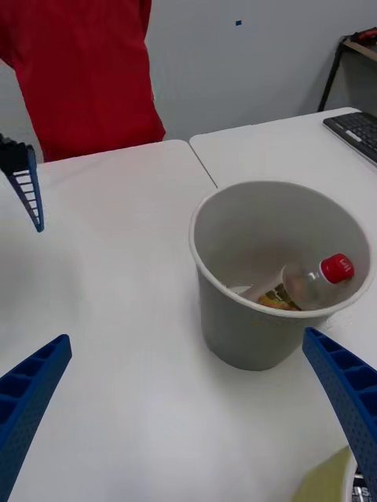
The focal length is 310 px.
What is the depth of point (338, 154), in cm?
86.1
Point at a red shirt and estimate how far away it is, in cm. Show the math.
Location: (87, 71)
Edges: (18, 81), (149, 67)
Size in the image = sqrt((149 - 18)^2 + (81 - 67)^2) = 132 px
Physical size ≈ 34.2 cm
Distance = focal length * physical size / size in the image = 310 * 34.2 / 132 = 80.3 cm
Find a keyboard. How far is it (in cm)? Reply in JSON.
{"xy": [356, 129], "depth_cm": 91.8}
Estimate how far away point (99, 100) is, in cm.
82.3
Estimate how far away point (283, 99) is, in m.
1.923
